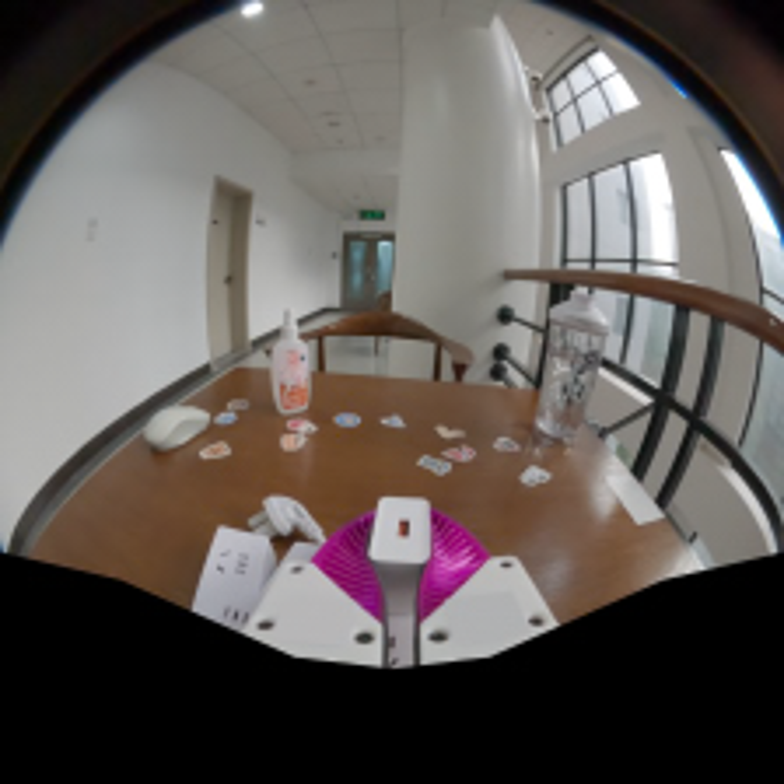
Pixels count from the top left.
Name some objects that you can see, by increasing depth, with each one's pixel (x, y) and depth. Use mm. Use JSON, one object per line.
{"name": "colorful sticker", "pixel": [533, 477], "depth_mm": 313}
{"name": "white computer mouse", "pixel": [176, 425], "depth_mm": 316}
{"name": "clear plastic water bottle", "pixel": [579, 330], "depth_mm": 323}
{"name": "colorful sticker", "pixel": [215, 449], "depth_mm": 328}
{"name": "colorful sticker", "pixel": [439, 467], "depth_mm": 332}
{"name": "colorful sticker", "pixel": [463, 453], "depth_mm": 361}
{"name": "colorful sticker", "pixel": [292, 442], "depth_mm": 361}
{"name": "white pump bottle", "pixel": [292, 379], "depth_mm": 410}
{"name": "brown wooden chair", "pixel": [365, 323], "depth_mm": 1092}

